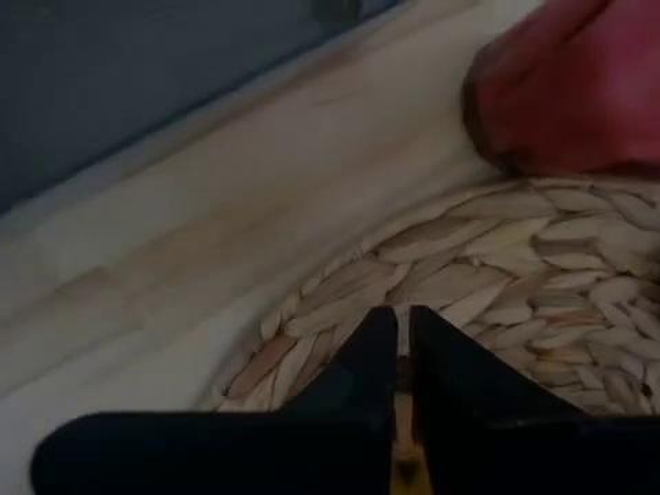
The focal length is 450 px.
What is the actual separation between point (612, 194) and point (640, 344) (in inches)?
3.03

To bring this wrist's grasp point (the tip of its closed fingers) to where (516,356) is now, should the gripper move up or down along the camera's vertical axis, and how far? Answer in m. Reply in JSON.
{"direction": "down", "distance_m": 0.029}

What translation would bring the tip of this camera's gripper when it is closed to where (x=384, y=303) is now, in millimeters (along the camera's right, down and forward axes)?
(3, 2, 68)

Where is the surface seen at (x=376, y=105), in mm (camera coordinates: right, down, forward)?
(19, -57, 178)

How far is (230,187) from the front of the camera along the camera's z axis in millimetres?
169

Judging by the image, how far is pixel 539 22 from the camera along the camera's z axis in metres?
0.135

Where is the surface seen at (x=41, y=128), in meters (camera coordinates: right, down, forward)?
(-0.094, -0.039, 0.154)

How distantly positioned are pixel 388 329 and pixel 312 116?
0.109 meters

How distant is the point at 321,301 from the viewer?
0.172 m

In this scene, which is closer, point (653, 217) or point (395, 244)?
point (395, 244)

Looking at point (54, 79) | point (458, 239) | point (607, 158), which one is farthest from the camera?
point (458, 239)

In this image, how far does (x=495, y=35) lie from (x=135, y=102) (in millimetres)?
146

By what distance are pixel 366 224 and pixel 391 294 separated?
0.099 ft

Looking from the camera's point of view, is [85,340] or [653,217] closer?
[85,340]

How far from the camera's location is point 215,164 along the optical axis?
0.167 metres

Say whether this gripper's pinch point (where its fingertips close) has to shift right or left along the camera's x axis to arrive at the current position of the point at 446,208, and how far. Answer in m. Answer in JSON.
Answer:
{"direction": "right", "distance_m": 0.029}

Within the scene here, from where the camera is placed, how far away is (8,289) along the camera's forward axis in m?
0.158

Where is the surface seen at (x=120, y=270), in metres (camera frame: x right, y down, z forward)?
(-0.074, 0.008, 0.165)

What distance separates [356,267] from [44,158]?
0.371 feet

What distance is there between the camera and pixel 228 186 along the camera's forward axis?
0.555 ft

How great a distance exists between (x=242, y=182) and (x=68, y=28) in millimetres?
72

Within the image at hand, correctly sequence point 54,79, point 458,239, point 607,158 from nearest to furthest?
point 607,158 → point 54,79 → point 458,239

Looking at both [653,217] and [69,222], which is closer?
[69,222]

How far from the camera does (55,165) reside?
0.156 metres

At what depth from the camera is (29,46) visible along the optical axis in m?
0.149

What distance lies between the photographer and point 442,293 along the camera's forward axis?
18.1cm

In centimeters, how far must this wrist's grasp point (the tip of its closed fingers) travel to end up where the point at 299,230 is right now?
8.0
